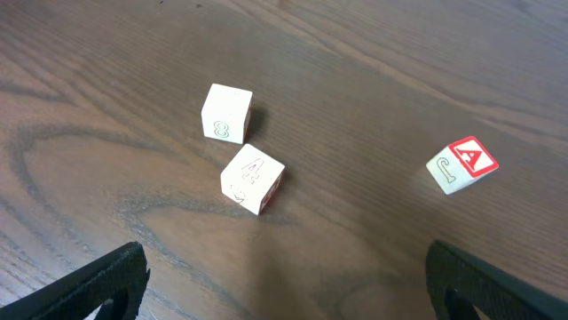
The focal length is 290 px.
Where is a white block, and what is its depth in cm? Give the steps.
Location: (225, 112)
Endpoints: (220, 138), (231, 87)
Size in the image = √((231 − 220)² + (138 − 87)²) = 52 px
True size ≈ 3.8 cm
Distance = focal length × true size ÷ size in the image = 290 × 3.8 ÷ 52 = 21.2 cm
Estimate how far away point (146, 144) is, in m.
0.211
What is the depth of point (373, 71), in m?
0.286
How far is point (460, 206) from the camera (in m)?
0.222
